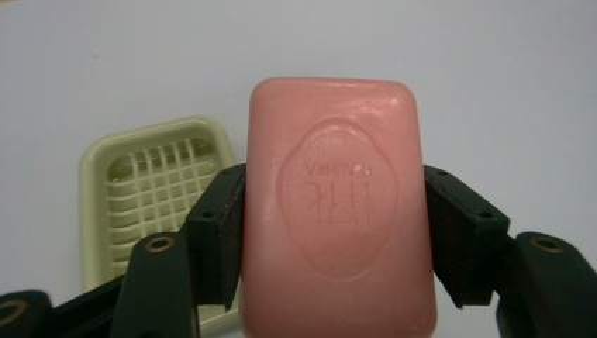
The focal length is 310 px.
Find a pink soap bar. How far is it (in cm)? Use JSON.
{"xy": [337, 275], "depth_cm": 7.5}
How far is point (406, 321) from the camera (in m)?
0.07
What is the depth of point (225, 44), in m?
0.27
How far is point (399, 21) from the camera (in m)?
0.29
